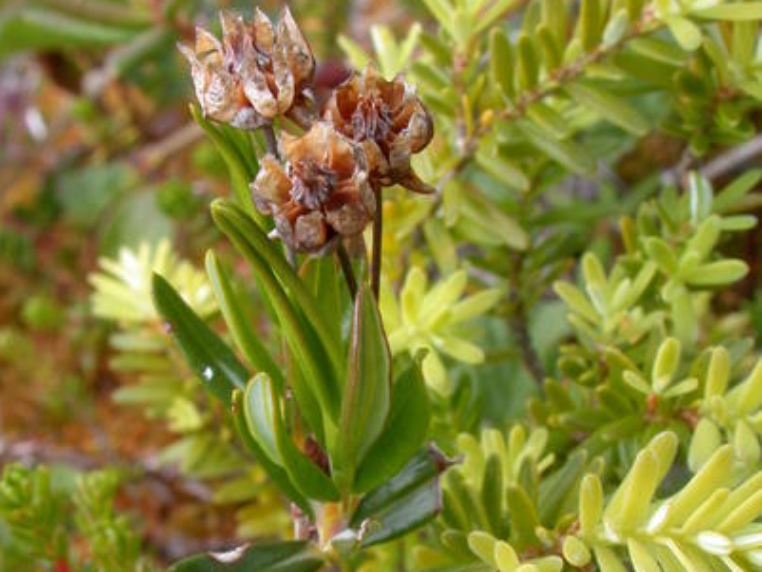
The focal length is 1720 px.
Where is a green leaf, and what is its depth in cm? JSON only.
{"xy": [284, 312], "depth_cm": 7.8}
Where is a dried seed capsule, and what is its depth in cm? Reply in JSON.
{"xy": [253, 71], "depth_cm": 7.5}
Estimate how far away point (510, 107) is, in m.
0.10
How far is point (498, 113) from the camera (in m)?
0.10
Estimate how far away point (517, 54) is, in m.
0.10
